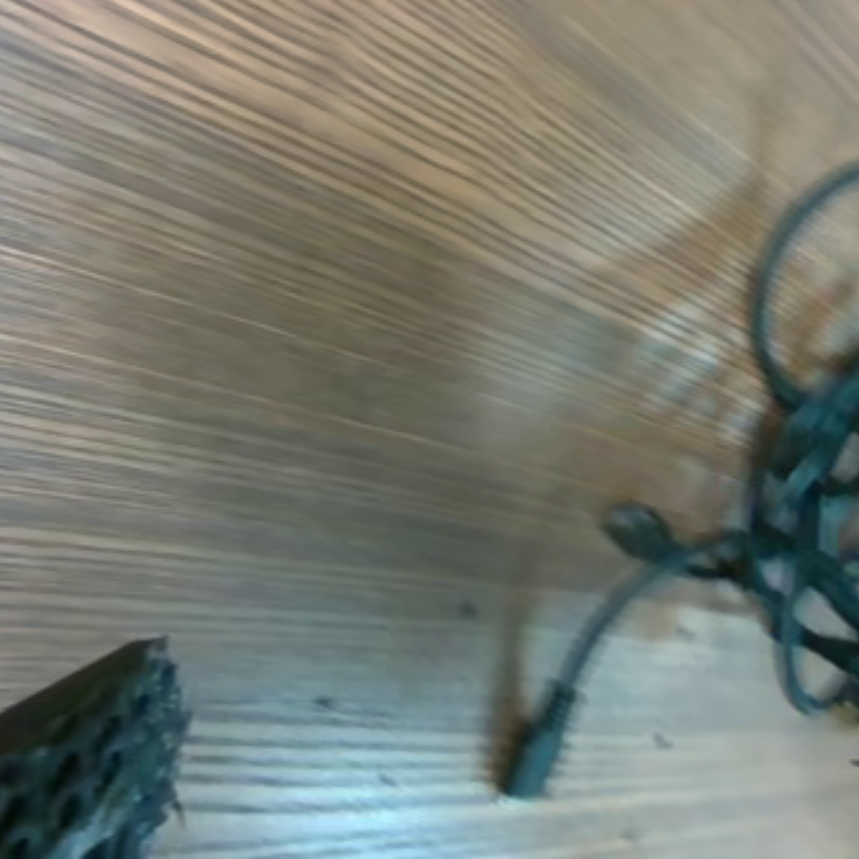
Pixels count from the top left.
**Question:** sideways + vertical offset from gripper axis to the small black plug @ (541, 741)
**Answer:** 3 millimetres left, 132 millimetres down

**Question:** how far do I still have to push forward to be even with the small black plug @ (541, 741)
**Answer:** 110 millimetres

